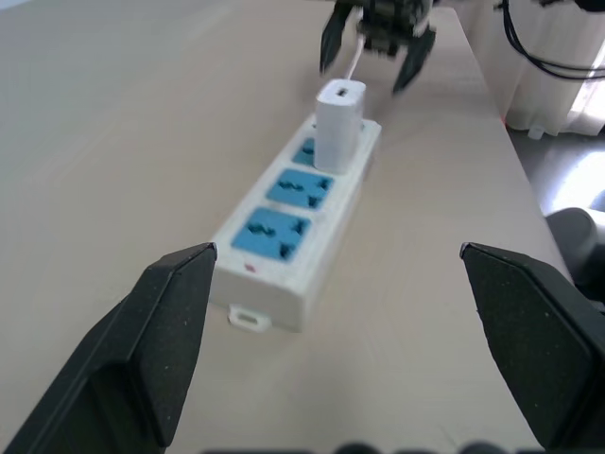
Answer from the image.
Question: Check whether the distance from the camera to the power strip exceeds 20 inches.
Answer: nope

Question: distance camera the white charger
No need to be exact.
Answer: 8 inches

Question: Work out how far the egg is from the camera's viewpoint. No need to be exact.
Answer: no egg visible

